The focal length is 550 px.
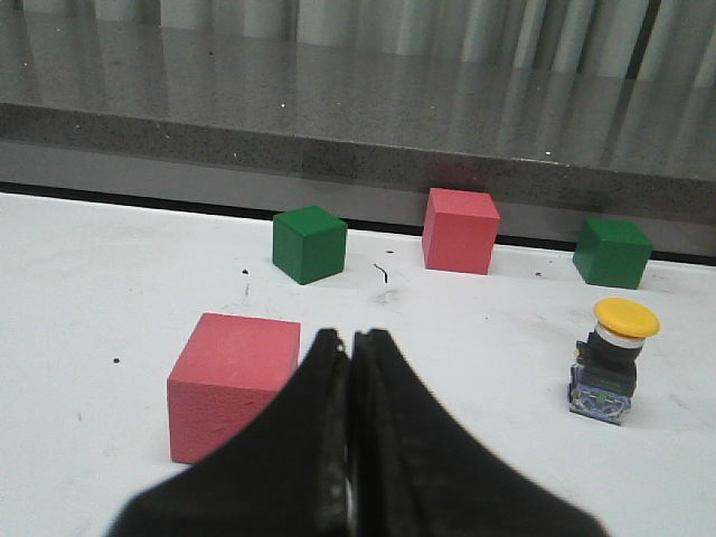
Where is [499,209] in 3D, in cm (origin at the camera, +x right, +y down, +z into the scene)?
(14.7, -3.5, 57.4)

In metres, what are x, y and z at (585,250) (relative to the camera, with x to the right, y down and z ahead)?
(0.222, 0.006, 0.539)

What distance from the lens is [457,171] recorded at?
1.821 feet

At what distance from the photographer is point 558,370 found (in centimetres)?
40.8

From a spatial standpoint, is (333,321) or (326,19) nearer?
(333,321)

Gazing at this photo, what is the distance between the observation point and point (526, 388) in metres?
0.387

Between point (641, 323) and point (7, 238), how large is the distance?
518mm

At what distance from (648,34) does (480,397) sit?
3.313 ft

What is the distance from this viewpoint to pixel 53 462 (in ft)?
0.970

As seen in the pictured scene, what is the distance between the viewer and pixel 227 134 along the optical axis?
551mm

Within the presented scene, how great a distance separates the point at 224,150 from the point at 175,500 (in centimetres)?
52.7

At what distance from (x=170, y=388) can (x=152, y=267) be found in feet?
0.736

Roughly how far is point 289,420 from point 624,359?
0.321 metres

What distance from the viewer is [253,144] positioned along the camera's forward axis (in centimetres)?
55.4

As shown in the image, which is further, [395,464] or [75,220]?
[75,220]

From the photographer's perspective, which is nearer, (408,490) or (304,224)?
(408,490)

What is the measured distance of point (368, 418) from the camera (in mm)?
97

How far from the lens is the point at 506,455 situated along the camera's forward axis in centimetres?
33.0

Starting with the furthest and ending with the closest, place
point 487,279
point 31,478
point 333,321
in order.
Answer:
point 487,279
point 333,321
point 31,478

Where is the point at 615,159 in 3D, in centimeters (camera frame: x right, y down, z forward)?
(27.0, -8.8, 58.0)

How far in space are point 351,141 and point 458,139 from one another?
12.3cm

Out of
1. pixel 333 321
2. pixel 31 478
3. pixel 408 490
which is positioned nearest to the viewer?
pixel 408 490

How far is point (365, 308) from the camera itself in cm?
45.7
